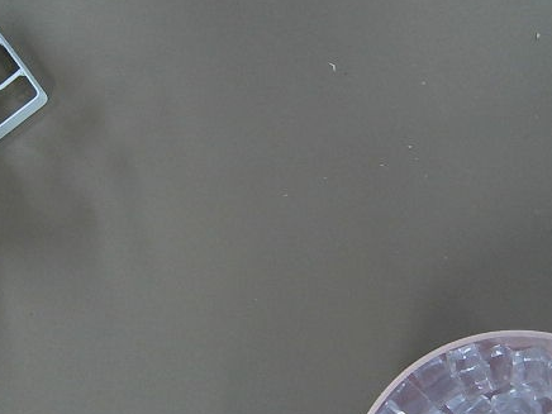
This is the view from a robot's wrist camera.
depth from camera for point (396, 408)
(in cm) 34.7 centimetres
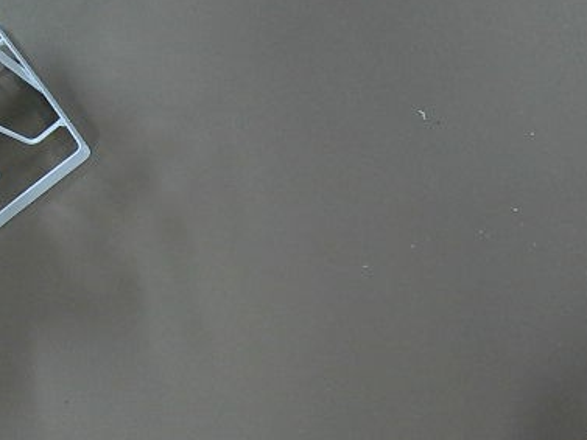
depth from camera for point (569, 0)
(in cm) 46.9 centimetres
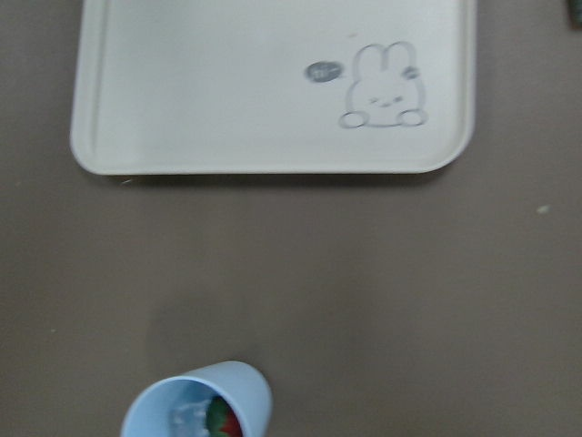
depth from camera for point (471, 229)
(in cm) 28.9 centimetres
